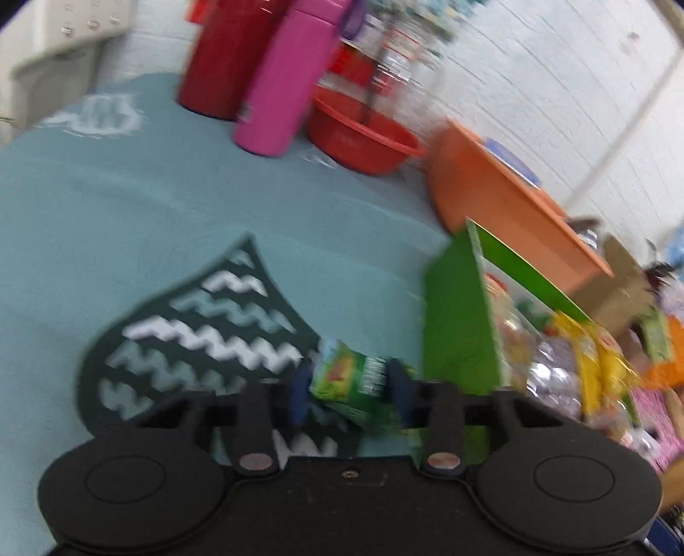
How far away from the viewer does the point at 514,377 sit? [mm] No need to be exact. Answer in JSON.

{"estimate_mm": 153}

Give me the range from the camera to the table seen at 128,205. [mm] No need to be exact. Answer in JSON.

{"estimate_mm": 177}

